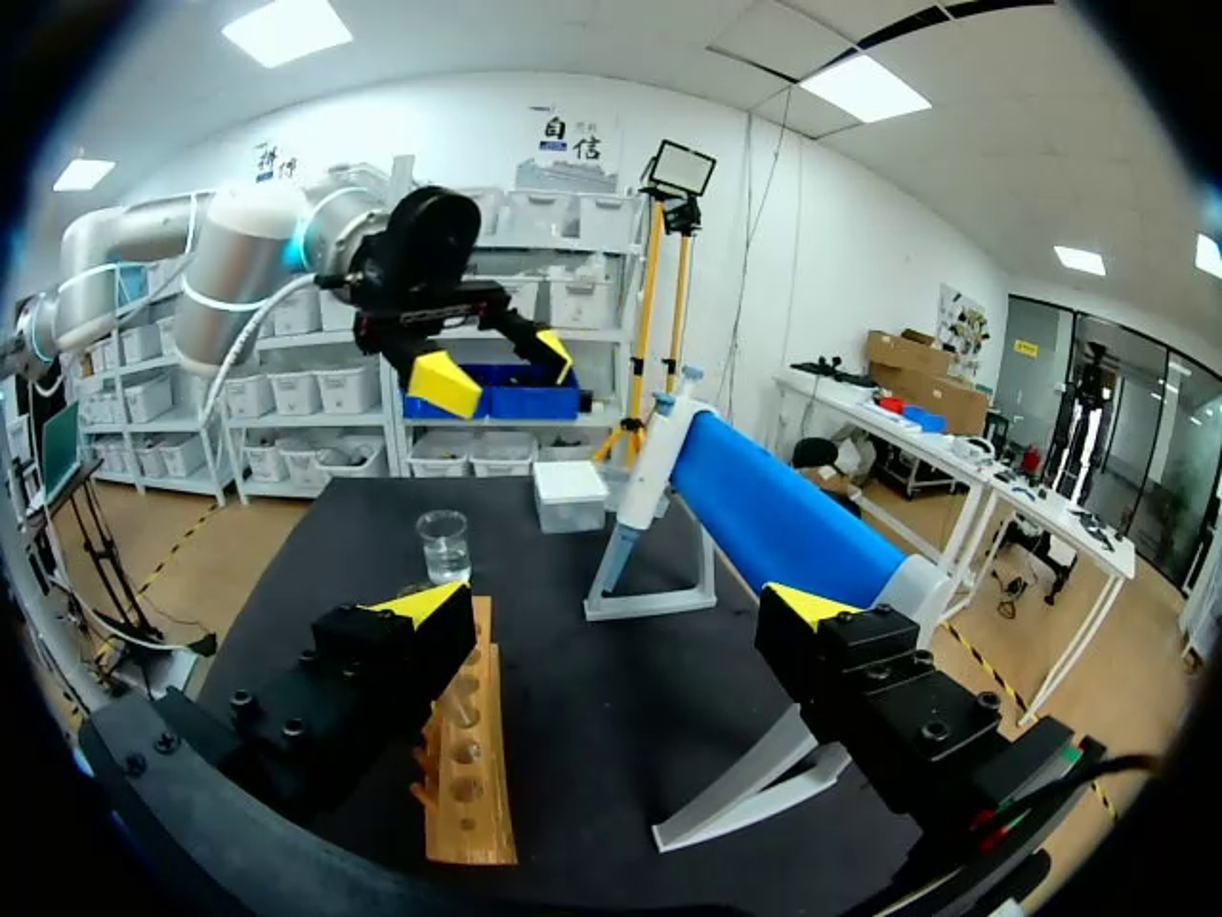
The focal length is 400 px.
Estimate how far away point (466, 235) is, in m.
0.253
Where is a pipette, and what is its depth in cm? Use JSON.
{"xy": [638, 488], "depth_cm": 33.9}
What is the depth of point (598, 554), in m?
0.571
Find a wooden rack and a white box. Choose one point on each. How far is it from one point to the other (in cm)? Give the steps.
Wooden rack: at (468, 765), depth ≈ 18.6 cm
White box: at (571, 491), depth ≈ 61.4 cm
Gap across the image ≈ 13.8 cm
Depth gap = 61.4 - 18.6 = 42.8 cm
Straight-line distance = √(gap across the image² + depth gap²) = √(13.8² + 42.8²) = 45.0 cm
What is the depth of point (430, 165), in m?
1.735
